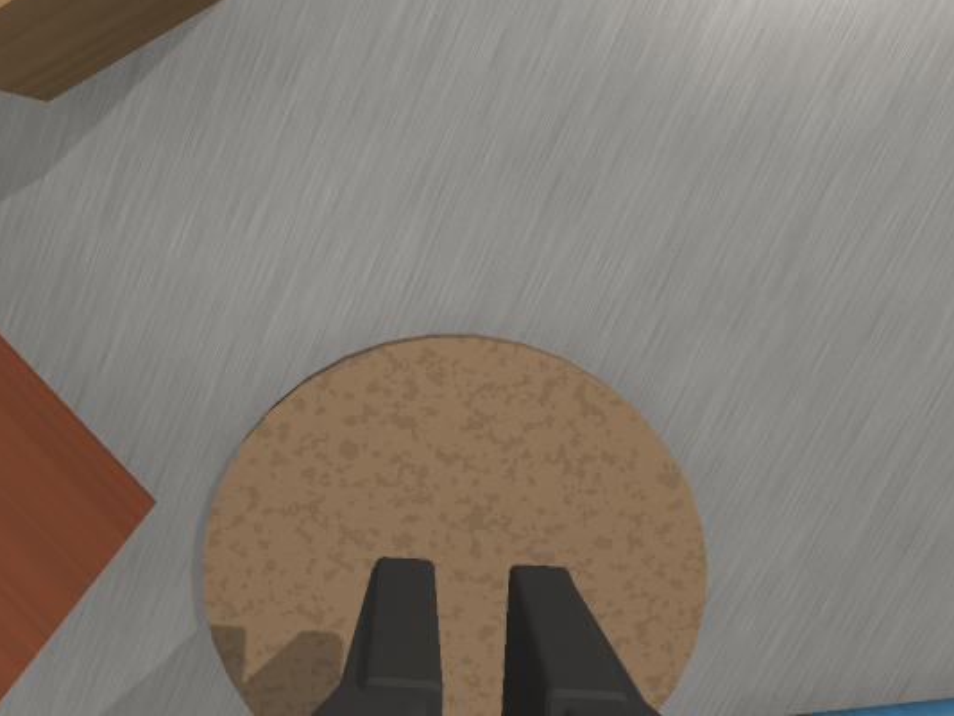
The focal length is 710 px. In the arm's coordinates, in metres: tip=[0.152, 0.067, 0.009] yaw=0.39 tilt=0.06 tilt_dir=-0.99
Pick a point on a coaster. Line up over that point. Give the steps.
Coaster: at (457, 496)
Where the gripper would land: (449, 510)
Offset right in the image ~ 0.001 m
Offset up in the image ~ 0.003 m
Image right, in the arm's axes = (cos(yaw), sin(yaw)) = (cos(0.39), sin(0.39)) = (0.925, 0.380)
Image up, in the arm's axes = (-sin(yaw), cos(yaw)) = (-0.380, 0.925)
Move = offset right * image right + offset up * image up = 0.001 * (0.925, 0.380) + 0.003 * (-0.380, 0.925) = (0.000, 0.003) m
Goal = tip + move = (0.152, 0.067) + (0.000, 0.003) = (0.152, 0.070) m
Length of the move = sqrt(0.000**2 + 0.003**2) = 0.003 m
Lined up already (within 0.02 m)? 0.003 < 0.02, so yes
